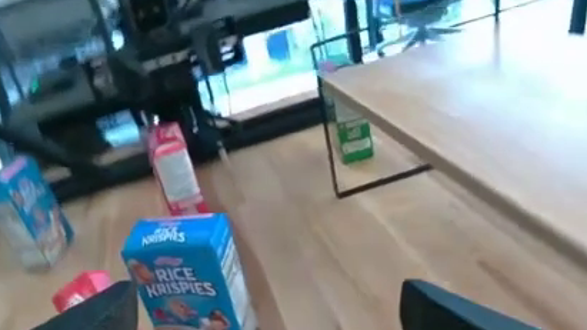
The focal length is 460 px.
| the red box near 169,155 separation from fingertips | 40 cm |
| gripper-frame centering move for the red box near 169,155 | left: 8 cm, down: 5 cm |
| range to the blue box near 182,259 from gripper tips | 23 cm |
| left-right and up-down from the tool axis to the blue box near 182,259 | left: 5 cm, down: 9 cm |
